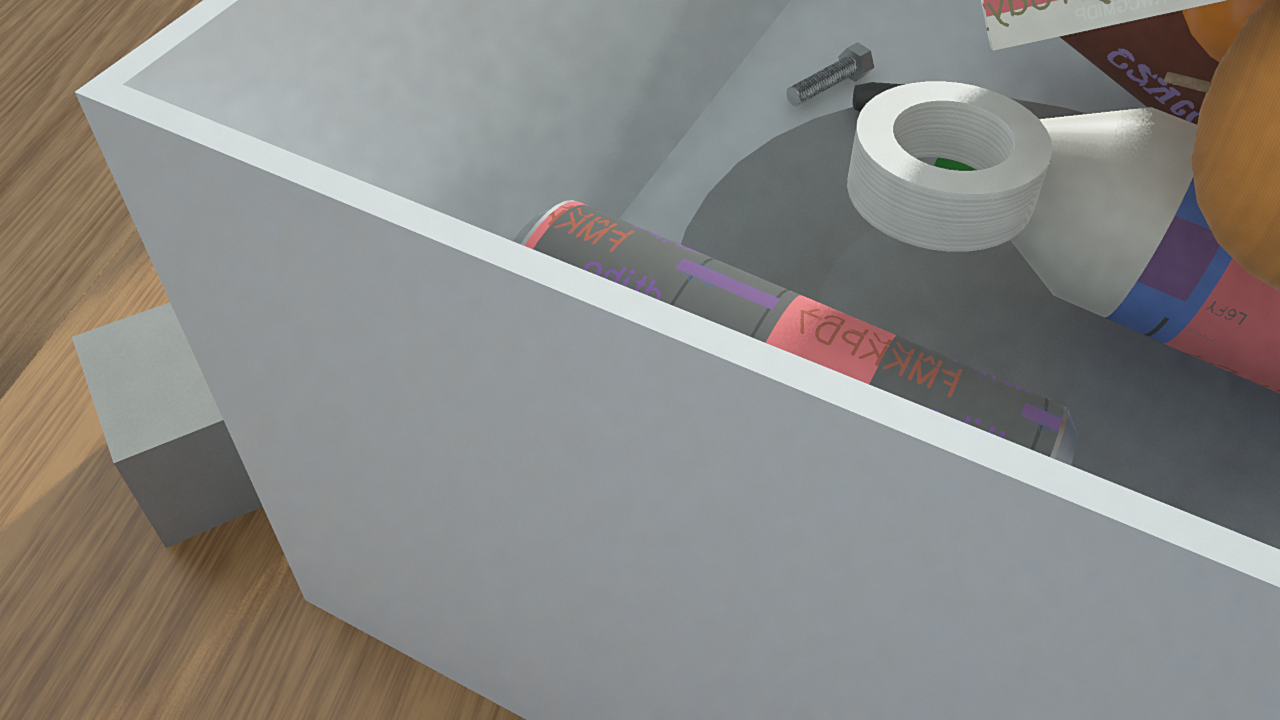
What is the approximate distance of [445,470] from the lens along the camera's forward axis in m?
0.20

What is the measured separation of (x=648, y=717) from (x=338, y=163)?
0.14 metres

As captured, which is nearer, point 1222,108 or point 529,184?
point 1222,108

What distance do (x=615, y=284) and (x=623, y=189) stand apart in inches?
9.72

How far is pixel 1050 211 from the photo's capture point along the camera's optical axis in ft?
1.02

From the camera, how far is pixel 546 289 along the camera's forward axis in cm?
14.8

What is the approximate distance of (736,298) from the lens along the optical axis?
249 millimetres

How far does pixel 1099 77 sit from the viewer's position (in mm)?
458

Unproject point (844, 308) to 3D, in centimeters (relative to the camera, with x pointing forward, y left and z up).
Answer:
(36.7, -6.8, 1.7)

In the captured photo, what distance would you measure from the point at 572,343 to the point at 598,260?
0.332 ft

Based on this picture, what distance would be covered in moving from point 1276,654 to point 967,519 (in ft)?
0.12

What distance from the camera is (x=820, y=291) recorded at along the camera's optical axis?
1.218 ft

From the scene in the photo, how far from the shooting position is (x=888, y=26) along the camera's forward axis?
477mm

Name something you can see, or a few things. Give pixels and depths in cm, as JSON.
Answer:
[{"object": "bolt", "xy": [833, 74], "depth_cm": 44.1}, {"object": "bottle", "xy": [1145, 242], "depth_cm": 29.9}]

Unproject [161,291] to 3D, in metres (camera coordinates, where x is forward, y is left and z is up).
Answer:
(0.374, 0.162, 0.023)

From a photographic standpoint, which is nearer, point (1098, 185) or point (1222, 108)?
point (1222, 108)

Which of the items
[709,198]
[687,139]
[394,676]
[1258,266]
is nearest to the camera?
[1258,266]

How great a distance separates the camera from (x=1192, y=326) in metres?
0.31
